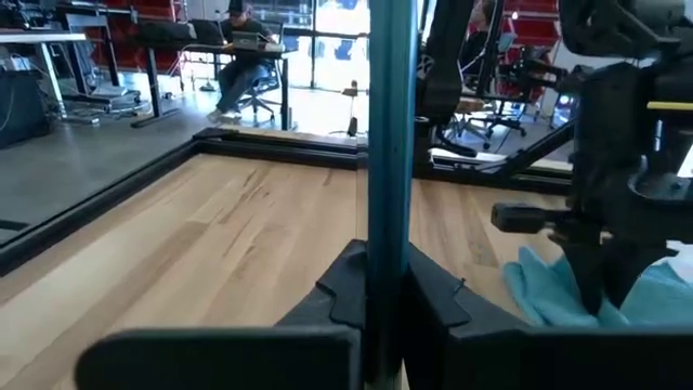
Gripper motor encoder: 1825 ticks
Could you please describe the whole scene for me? A gripper's dark jaws are at the bottom of the view, with an upright teal object between them, above a light wooden surface edged by a black frame. On the right, a black robot arm reaches down to a crumpled teal cloth. Behind them is an office-like space with desks, chairs, large windows and someone in a dark cap sitting at a desk.
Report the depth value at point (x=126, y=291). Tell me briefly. Estimated at 0.305 m.
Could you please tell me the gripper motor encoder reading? 1825 ticks
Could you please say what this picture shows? It shows a robotic workspace with a wooden surface, a gripper around an upright teal object and a robot arm at a teal cloth, with an office area behind.
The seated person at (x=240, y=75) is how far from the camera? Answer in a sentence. The seated person at (x=240, y=75) sits about 3.421 m away.
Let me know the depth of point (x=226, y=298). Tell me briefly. About 0.308 m.
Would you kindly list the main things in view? Gripper jaws, upright teal object, robot arm, teal cloth, wooden surface, black frame, desks, chairs, people
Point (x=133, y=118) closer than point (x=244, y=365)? no
